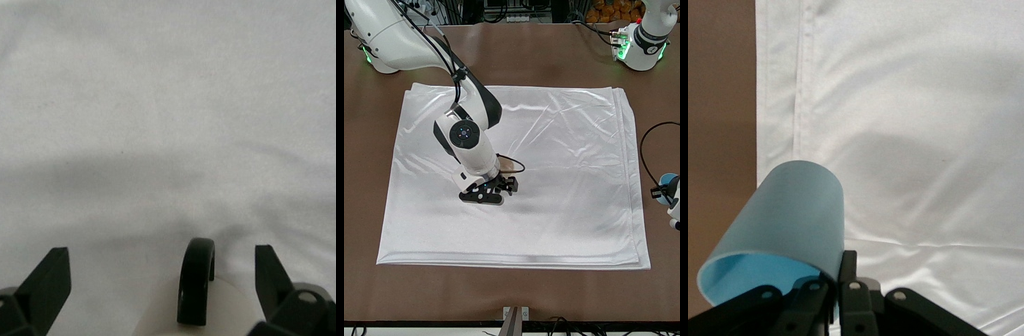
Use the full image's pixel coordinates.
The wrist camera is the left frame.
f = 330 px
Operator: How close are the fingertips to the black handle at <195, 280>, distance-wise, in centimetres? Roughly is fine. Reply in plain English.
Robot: The distance from the fingertips to the black handle at <195, 280> is 5 centimetres.
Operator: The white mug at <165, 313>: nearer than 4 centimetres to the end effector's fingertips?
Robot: No.
